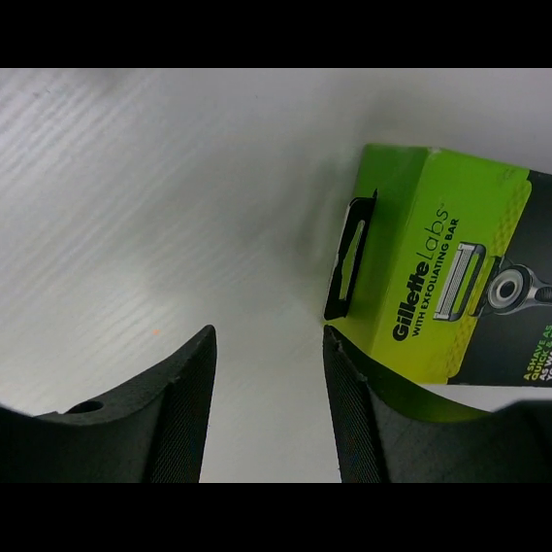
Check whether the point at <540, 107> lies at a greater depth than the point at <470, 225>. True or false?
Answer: true
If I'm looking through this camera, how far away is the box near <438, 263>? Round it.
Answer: 15 cm
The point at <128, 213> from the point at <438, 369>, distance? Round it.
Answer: 15 cm
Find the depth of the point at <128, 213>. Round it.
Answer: 16 cm
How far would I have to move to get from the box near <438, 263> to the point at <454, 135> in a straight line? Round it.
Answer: 8 cm
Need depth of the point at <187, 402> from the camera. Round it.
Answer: 10 cm
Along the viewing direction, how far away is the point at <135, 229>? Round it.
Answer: 16 cm
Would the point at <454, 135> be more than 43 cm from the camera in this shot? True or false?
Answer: false
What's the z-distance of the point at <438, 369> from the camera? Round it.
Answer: 16 cm
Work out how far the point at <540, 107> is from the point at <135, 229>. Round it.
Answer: 21 cm
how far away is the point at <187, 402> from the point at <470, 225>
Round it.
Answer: 12 cm
